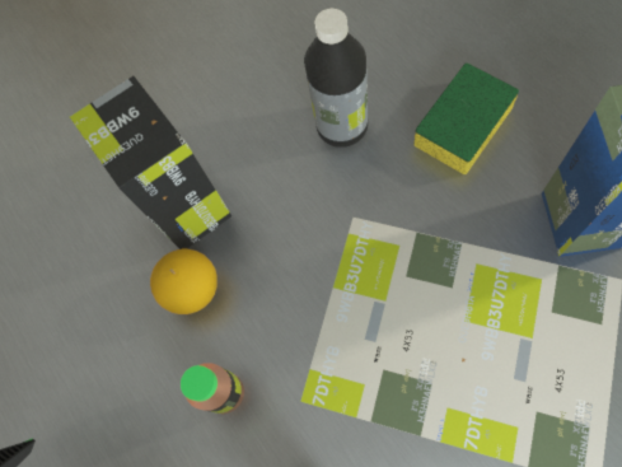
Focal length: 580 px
estimated depth of the box at (x=152, y=163) - 511 mm
the bottle at (x=213, y=388) compared to the sponge at (x=464, y=117), nearer - The bottle
3D dist the sponge at (x=464, y=117) to the surface at (x=435, y=325) - 236 mm
the surface at (x=87, y=236) range from camera - 689 mm
distance the box at (x=152, y=163) to the bottle at (x=213, y=388) - 205 mm
depth of the surface at (x=501, y=88) - 657 mm
